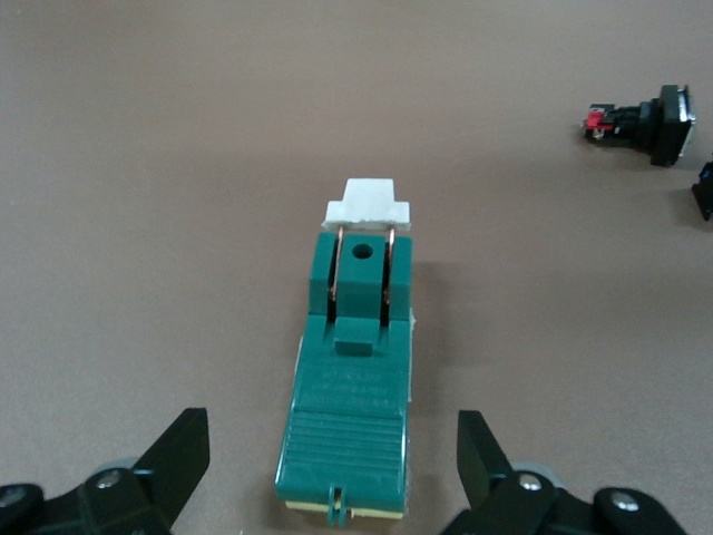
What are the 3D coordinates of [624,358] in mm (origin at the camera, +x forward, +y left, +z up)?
(200, -124, -40)

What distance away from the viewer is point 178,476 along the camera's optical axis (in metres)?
0.127

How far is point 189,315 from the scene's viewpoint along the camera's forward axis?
22.0cm

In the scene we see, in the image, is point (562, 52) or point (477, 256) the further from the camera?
point (562, 52)

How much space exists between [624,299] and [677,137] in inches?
5.18

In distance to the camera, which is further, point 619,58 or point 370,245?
point 619,58

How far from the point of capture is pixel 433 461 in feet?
0.564

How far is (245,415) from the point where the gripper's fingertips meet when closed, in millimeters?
45

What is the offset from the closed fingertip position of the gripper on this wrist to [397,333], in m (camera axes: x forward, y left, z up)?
(0.010, -0.025, 0.037)

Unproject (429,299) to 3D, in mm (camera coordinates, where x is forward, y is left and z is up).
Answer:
(224, -36, -14)

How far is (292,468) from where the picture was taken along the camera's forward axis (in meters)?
0.145

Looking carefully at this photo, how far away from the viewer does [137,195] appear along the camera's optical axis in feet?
0.924

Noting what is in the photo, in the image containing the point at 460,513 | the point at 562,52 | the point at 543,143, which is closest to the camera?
the point at 460,513

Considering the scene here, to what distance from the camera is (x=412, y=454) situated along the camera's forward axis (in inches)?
6.86

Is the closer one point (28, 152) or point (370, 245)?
point (370, 245)

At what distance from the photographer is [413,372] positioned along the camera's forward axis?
19.8cm

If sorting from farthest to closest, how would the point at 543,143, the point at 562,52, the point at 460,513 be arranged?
the point at 562,52
the point at 543,143
the point at 460,513

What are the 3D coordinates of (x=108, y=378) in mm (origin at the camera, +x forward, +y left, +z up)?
(198, 116, -49)

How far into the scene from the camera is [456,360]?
0.659 feet

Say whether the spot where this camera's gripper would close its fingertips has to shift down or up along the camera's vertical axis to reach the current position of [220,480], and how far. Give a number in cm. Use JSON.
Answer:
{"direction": "down", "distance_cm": 2.0}

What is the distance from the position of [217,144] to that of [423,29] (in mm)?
264

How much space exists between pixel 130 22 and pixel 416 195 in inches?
16.44

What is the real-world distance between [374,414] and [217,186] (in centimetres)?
19.7

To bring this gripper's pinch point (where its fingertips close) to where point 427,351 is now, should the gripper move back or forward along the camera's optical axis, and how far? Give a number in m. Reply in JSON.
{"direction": "forward", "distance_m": 0.040}

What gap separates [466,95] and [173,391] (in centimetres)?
31.1

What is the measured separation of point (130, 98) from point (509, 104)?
317mm

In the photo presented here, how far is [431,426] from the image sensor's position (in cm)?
18.1
